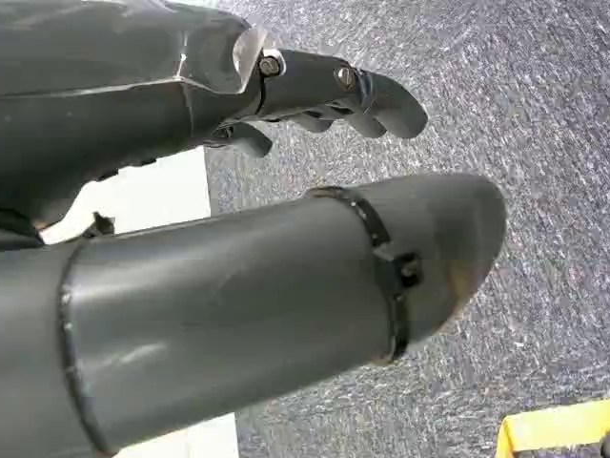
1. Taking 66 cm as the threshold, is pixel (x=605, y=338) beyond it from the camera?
No.
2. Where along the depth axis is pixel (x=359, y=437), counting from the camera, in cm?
71.7 cm.
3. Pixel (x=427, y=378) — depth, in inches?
24.4 in.
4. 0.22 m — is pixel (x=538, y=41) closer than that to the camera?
No.
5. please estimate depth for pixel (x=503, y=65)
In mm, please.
565 mm.
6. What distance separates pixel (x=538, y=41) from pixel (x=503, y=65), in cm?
4.9 cm.
